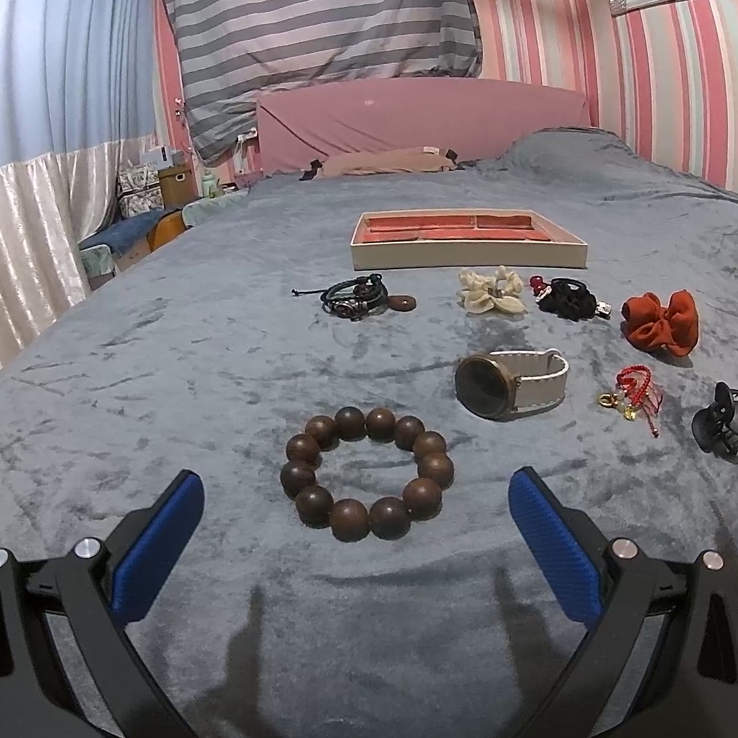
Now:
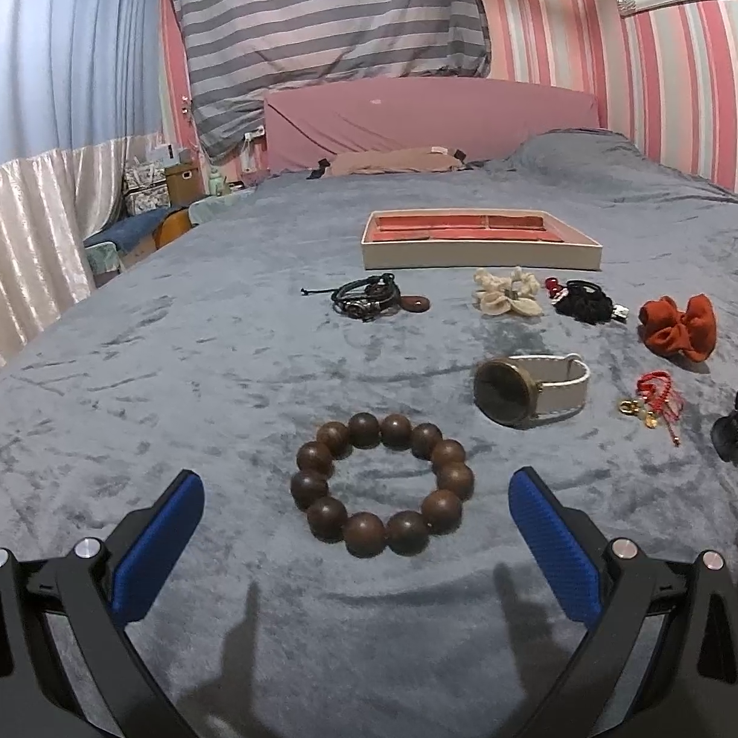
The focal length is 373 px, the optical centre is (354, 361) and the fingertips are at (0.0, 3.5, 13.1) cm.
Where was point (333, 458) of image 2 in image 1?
[320, 450]
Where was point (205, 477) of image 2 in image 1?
[203, 473]
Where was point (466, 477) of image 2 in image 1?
[445, 466]
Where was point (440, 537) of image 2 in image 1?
[421, 522]
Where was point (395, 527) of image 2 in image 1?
[377, 512]
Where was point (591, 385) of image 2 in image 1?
[571, 380]
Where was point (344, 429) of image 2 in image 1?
[331, 423]
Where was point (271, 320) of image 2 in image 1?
[264, 320]
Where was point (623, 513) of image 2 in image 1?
[598, 501]
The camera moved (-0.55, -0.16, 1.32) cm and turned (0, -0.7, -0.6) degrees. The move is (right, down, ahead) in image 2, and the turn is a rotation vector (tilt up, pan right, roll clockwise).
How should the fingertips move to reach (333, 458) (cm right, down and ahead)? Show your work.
Match in image 1: (320, 450)
Lens distortion: small
Corrected for the turn = (320, 450) rotated by (0, 0.7, 0.6) degrees = (324, 450)
Shift in x = 324 − 333 = -9 px, too small to triangulate
Estimated depth ≈ 20.7 cm
Right of the camera ≈ -1.2 cm
Down from the camera ≈ 5.6 cm
Offset = (right, down, depth) − fingertips = (-1.2, 5.6, 20.7) − (0.0, 3.5, 13.1) = (-1.2, 2.1, 7.6) cm
If I closed now, would that point be between the fingertips? no
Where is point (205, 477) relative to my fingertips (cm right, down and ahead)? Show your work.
Match in image 1: (203, 473)
Lens distortion: too large to triangulate
Estimated depth ≈ 19.8 cm
Right of the camera ≈ -8.7 cm
Down from the camera ≈ 6.8 cm
Offset = (right, down, depth) − fingertips = (-8.7, 6.8, 19.8) − (0.0, 3.5, 13.1) = (-8.7, 3.3, 6.7) cm
If I closed now, would that point be between the fingertips? no
